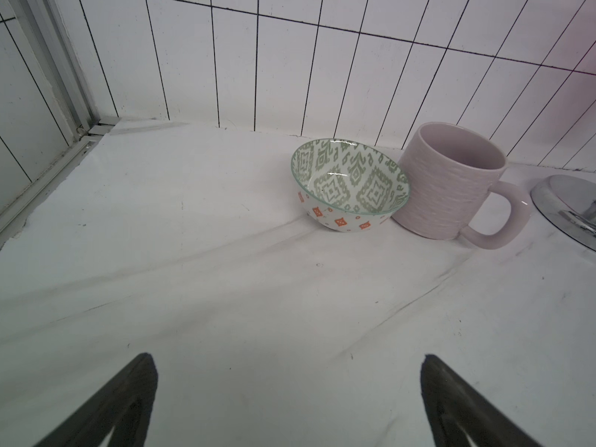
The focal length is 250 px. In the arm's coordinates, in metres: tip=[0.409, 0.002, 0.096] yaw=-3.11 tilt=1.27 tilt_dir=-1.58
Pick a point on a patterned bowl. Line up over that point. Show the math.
Patterned bowl: at (353, 187)
Where the gripper would land: (271, 415)
Gap right in the image ≈ 0.078 m
Gap up in the image ≈ 0.192 m
Image right, in the arm's axes = (cos(yaw), sin(yaw)) = (cos(-3.11), sin(-3.11)) = (-1.000, -0.032)
Image up, in the arm's axes = (-sin(yaw), cos(yaw)) = (0.032, -1.000)
Move = gap right × image right + gap up × image up = 0.078 × (-1.000, -0.032) + 0.192 × (0.032, -1.000) = (-0.072, -0.194) m
Goal = tip + move = (0.409, 0.002) + (-0.072, -0.194) = (0.337, -0.192) m
Distance to move = √((-0.072)² + (-0.194)²) = 0.207 m
Already lined up (within 0.02 m)? 0.207 ≥ 0.02, so no
